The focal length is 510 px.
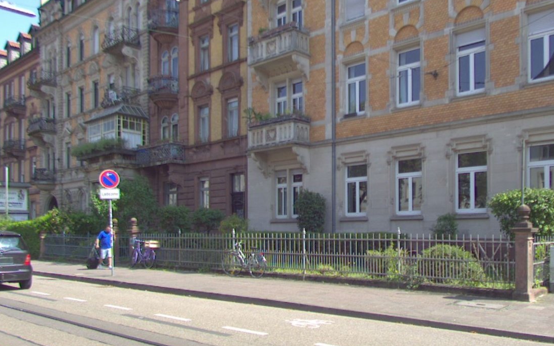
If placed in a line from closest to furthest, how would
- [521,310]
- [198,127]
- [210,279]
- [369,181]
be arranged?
[521,310] < [210,279] < [369,181] < [198,127]

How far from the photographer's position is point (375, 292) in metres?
10.6

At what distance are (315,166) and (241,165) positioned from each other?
4994 millimetres

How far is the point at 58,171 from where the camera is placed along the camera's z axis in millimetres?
40559

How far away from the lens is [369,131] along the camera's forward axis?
65.1ft

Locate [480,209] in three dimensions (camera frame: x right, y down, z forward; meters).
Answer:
(6.90, 1.18, 16.61)

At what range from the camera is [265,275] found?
1468 centimetres

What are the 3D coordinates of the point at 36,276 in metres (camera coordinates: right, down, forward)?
(-6.00, 2.56, 13.17)

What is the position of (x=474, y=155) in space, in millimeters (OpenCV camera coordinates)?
(7890, -688, 19768)

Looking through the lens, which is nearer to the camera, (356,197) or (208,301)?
(208,301)

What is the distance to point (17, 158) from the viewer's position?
154 feet

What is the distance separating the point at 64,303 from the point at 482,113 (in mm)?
13459

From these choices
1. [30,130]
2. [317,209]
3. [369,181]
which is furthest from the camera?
[30,130]

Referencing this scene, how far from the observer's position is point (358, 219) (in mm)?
19886

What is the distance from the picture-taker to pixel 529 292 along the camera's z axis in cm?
929

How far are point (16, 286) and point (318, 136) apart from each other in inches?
492

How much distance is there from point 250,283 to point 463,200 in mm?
9046

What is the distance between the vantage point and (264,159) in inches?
930

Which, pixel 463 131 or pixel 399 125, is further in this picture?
pixel 399 125

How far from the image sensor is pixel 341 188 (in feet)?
68.1

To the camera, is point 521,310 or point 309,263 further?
point 309,263

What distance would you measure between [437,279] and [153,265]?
37.1 feet

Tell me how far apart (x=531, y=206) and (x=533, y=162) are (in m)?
4.38
